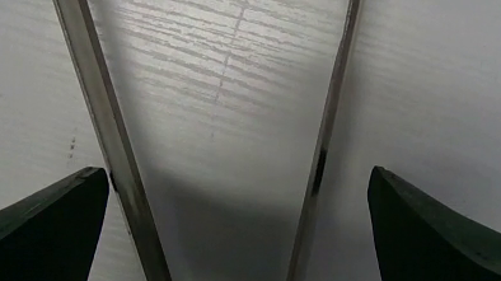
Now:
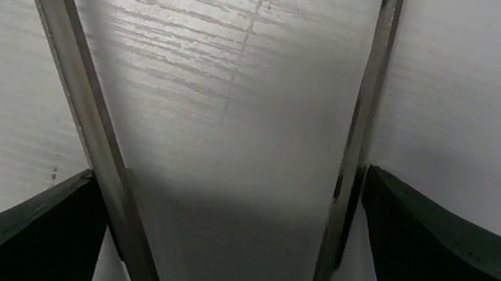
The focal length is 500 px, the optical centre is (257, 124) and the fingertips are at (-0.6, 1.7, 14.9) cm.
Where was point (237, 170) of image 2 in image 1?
[231, 140]
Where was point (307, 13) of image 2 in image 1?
[290, 1]
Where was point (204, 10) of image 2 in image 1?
[201, 0]
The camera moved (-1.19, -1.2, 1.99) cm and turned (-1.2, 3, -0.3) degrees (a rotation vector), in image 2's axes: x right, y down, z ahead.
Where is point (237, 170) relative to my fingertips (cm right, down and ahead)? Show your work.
Same point in image 1: (231, 140)
Lens distortion: small
With the camera's turn undone = (231, 140) rotated by (1.2, -3, 0.3) degrees = (205, 129)
Disparity in y = 129 − 170 = -41 px
Pixels from centre = 129 − 124 = 5 px
Depth = (focal length × move down − pixels from centre × move ahead) / disparity = (500 × (-1.2) − 5 × 1.99) / (-41) = (-600 − 9.95) / (-41) = -609.95 / (-41) = 14.9 cm
Right of the camera = (x − centre x) × depth / focal length = (237 − 257) × 14.9 / 500 = -0.6 cm
Down from the camera = (y − centre y) × depth / focal length = (170 − 124) × 14.9 / 500 = 1.4 cm
Offset = (right, down, depth) − fingertips = (-0.6, 1.4, 14.9) − (-0.6, 1.7, 14.9) = (0.0, -0.3, 0.0) cm
Between the fingers? yes
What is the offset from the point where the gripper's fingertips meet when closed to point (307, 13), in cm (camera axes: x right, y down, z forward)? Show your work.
Same point in image 1: (290, 1)
Lens distortion: small
With the camera's turn undone = (290, 1) rotated by (1.2, -3, 0.3) degrees = (265, -10)
Disparity in x = 265 − 307 = -42 px
Pixels from centre = 265 − 257 = 8 px
Depth = (focal length × move right − pixels from centre × move ahead) / disparity = (500 × (-1.19) − 8 × 1.99) / (-42) = (-595 − 15.92) / (-42) = -610.92 / (-42) = 14.5 cm
Right of the camera = (x − centre x) × depth / focal length = (307 − 257) × 14.5 / 500 = 1.4 cm
Down from the camera = (y − centre y) × depth / focal length = (13 − 124) × 14.5 / 500 = -3.2 cm
Offset = (right, down, depth) − fingertips = (1.4, -3.2, 14.5) − (-0.6, 1.7, 14.9) = (2.0, -4.9, -0.4) cm
Between the fingers? no
